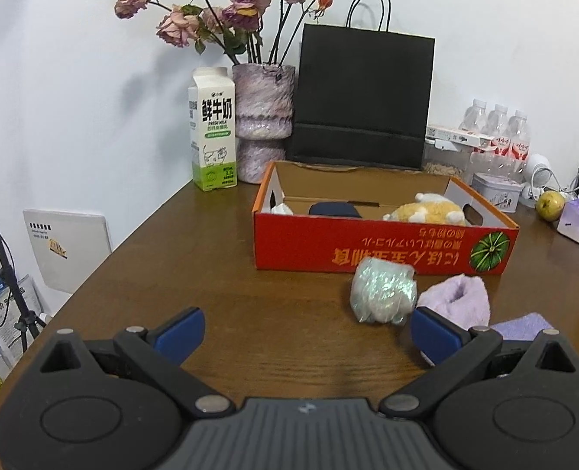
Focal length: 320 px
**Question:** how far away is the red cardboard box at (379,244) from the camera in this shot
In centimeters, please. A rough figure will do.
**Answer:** About 34 cm

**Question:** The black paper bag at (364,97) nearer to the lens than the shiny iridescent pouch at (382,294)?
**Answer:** No

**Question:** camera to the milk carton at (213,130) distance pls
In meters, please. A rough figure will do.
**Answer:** About 0.56 m

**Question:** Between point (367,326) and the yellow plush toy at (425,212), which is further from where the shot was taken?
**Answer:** The yellow plush toy at (425,212)

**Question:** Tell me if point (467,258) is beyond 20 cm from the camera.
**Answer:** Yes

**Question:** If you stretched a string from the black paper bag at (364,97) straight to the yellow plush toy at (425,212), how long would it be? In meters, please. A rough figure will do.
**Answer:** About 0.29 m

